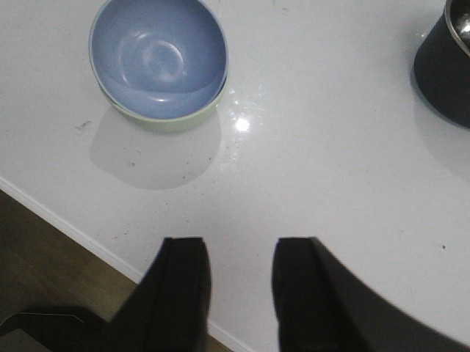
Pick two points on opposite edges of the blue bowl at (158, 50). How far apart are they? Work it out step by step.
True span ≈ 13.3 cm
Edges: (90, 60), (227, 60)
Span in pixels = 227 - 90 = 137 px
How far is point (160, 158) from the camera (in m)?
0.393
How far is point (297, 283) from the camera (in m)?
0.095
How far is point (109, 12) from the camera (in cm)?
35.1
